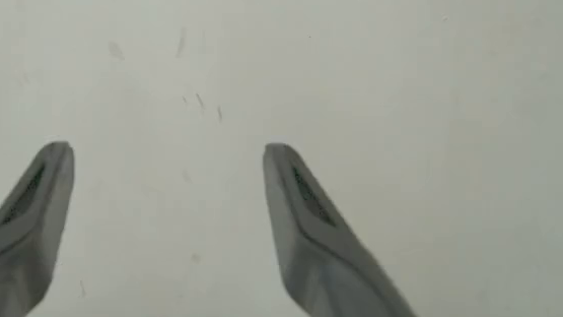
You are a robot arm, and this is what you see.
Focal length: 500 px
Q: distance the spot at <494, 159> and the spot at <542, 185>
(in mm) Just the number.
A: 46
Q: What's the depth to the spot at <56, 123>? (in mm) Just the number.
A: 461
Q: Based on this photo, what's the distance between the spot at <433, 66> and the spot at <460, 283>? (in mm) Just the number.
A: 203
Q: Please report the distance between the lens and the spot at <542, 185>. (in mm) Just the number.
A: 481
